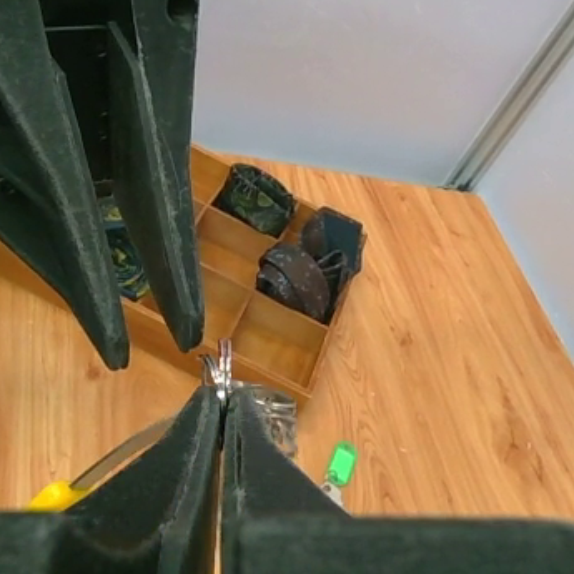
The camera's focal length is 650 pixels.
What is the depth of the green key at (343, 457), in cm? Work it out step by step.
Real size ≈ 4.2 cm
Edges: (335, 485), (348, 443)
Size in the image = sqrt((348 - 335)^2 + (485 - 443)^2) = 44 px
Depth = focal length * real size / size in the image = 650 * 4.2 / 44 = 62.0 cm
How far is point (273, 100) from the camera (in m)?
0.858
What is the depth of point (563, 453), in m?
0.700
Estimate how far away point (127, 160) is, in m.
0.171
